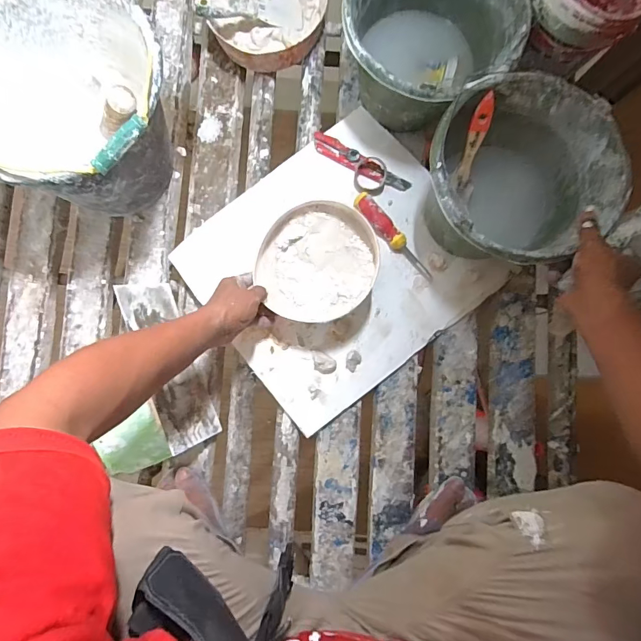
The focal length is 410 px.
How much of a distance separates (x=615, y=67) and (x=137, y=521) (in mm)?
2083

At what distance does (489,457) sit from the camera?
69.0 cm

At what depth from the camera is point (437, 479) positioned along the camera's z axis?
67.0 centimetres

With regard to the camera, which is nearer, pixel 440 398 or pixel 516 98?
pixel 516 98

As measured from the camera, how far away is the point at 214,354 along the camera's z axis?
674mm

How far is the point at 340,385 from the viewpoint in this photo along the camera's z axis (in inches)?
26.17

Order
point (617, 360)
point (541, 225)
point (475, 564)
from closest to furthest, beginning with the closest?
point (475, 564), point (617, 360), point (541, 225)

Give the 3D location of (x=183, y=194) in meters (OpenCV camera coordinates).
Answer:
(-0.247, -0.223, 0.715)

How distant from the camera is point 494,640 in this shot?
32.2 centimetres

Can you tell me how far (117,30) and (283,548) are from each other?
2.567 feet

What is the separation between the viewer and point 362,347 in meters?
0.67

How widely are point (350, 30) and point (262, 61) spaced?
0.19 m

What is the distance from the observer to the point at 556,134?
2.012 feet

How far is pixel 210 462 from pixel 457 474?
0.40m

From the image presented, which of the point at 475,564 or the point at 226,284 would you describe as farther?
the point at 226,284

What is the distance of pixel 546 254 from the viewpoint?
53.5 cm

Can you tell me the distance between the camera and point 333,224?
1.999 feet

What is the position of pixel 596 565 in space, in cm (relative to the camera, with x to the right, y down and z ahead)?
(18.4, 16.5, 29.4)

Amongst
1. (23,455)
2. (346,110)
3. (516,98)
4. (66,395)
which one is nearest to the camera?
(23,455)

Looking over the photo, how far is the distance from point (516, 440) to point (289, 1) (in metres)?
0.82

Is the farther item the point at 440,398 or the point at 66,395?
the point at 440,398

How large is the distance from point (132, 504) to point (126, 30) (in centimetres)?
58.2

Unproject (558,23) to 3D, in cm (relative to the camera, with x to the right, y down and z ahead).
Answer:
(31.3, -39.4, 58.2)
